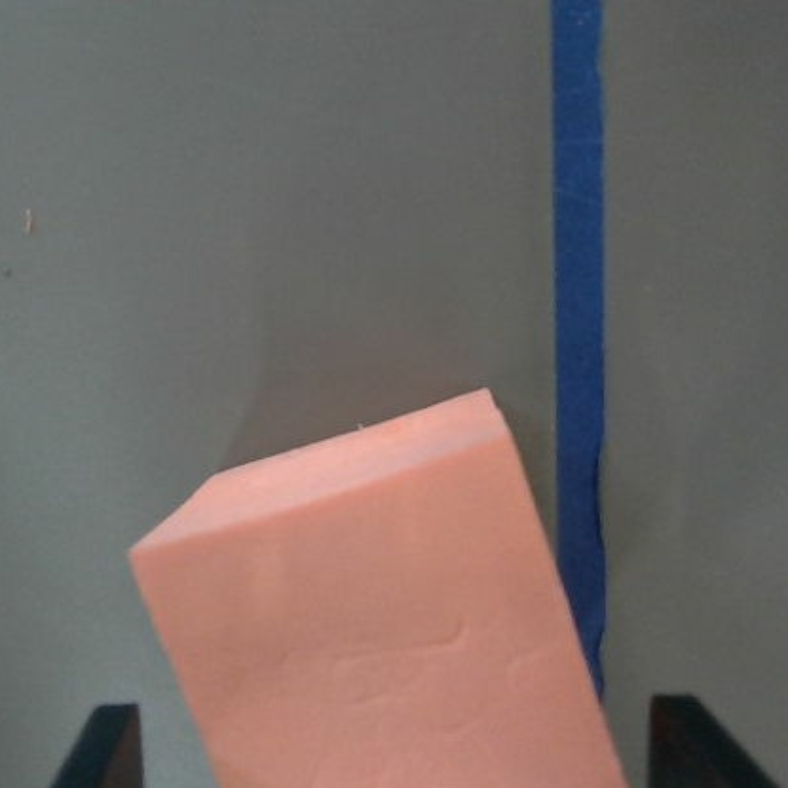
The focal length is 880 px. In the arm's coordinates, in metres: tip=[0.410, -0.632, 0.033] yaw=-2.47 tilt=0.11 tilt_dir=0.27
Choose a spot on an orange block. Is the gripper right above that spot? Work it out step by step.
Orange block: at (361, 612)
Going straight down, the gripper lands at: (390, 724)
Gap right in the image ≈ -0.003 m
Gap up in the image ≈ 0.028 m
Image right, in the arm's axes = (cos(yaw), sin(yaw)) = (cos(-2.47), sin(-2.47)) = (-0.783, -0.622)
Image up, in the arm's axes = (-sin(yaw), cos(yaw)) = (0.622, -0.783)
Move = gap right × image right + gap up × image up = -0.003 × (-0.783, -0.622) + 0.028 × (0.622, -0.783) = (0.020, -0.020) m
Goal = tip + move = (0.410, -0.632) + (0.020, -0.020) = (0.430, -0.652) m
Distance to move = √(0.020² + (-0.020)²) = 0.028 m
Lined up (within 0.02 m)? 0.028 ≥ 0.02, so no
